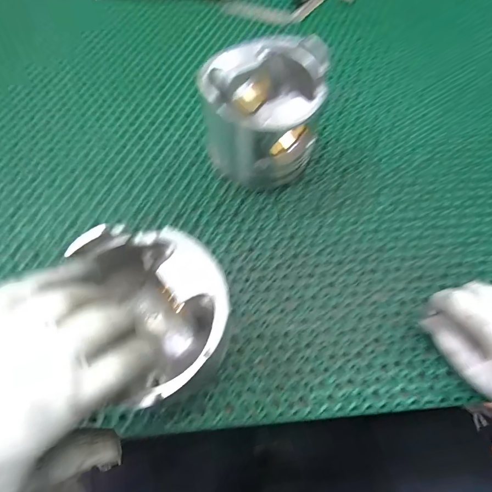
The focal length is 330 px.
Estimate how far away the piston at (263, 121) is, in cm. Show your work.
Endpoints: (262, 37), (262, 189)
True span ≈ 15.1 cm
Span in the image = 189 - 37 = 152 px
Depth = focal length * true span / span in the image = 330 * 15.1 / 152 = 32.8 cm
